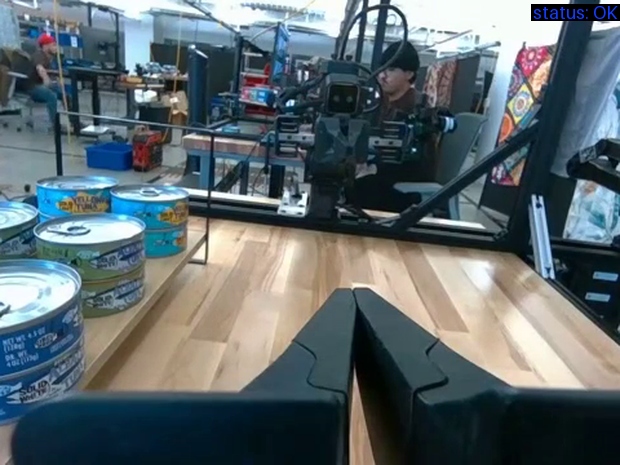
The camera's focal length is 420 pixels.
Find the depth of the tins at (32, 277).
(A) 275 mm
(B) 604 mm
A
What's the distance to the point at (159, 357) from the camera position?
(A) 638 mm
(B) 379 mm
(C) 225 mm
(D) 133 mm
B
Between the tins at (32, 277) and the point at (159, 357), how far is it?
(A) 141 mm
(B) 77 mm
A
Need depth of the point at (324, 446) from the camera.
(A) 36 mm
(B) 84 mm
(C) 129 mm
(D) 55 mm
A
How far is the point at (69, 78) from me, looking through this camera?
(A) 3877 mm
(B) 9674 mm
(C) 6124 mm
A
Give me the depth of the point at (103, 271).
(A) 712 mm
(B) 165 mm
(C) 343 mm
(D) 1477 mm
C
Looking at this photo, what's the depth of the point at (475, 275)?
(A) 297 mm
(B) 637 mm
B
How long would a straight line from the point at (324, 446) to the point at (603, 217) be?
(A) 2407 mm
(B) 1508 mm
A
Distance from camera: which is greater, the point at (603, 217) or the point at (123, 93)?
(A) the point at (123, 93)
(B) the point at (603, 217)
A
